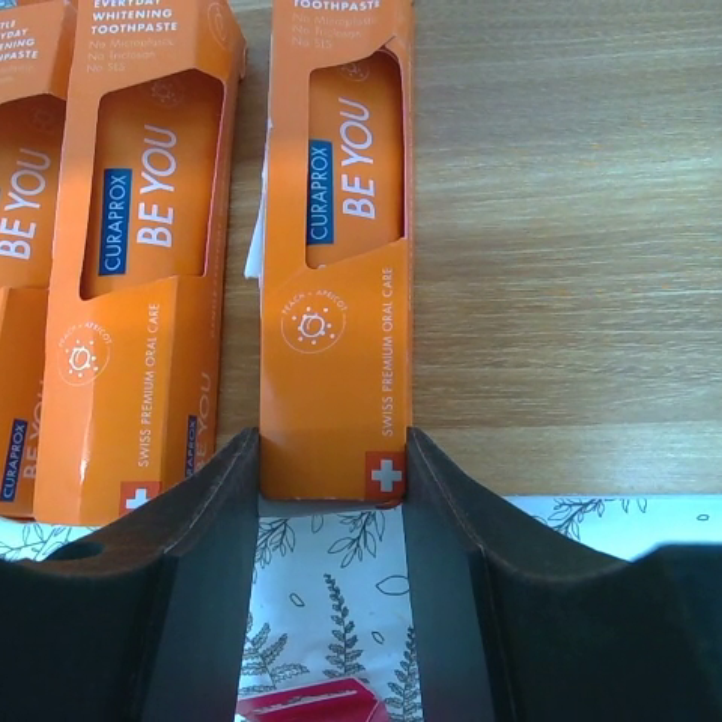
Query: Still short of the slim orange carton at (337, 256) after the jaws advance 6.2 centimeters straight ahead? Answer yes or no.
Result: No
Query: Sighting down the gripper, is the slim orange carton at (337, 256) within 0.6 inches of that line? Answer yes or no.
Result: No
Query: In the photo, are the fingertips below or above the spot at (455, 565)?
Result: Above
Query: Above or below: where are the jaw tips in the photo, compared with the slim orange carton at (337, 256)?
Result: Below
